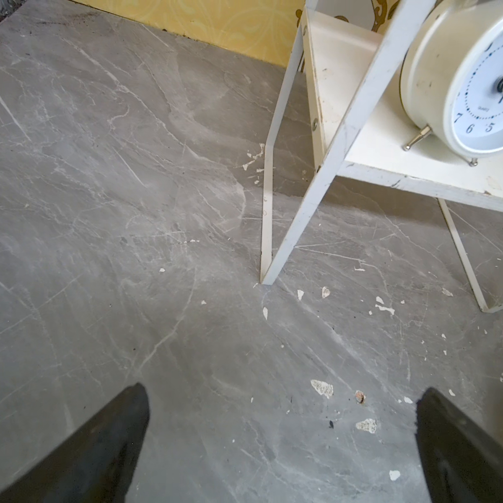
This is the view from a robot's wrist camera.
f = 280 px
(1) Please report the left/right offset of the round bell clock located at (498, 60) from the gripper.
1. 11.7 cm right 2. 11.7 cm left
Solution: 1
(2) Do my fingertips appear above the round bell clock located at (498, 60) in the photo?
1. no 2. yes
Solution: 1
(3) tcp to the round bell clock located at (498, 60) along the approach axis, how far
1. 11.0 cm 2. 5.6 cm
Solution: 1
